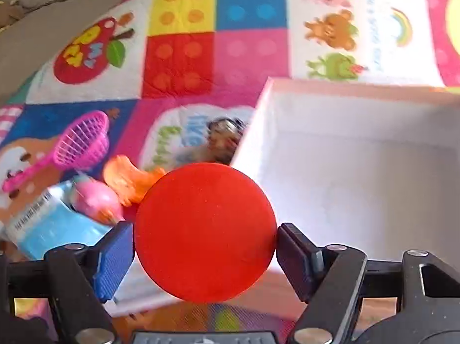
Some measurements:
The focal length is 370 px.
longest extent of the pink round toy at x=93, y=198 - 4.9 cm.
range to the red round disc - 11.9 cm.
gripper opening for the red round disc - 4.7 cm.
camera depth of the pink round toy at x=93, y=198 - 30.0 cm.
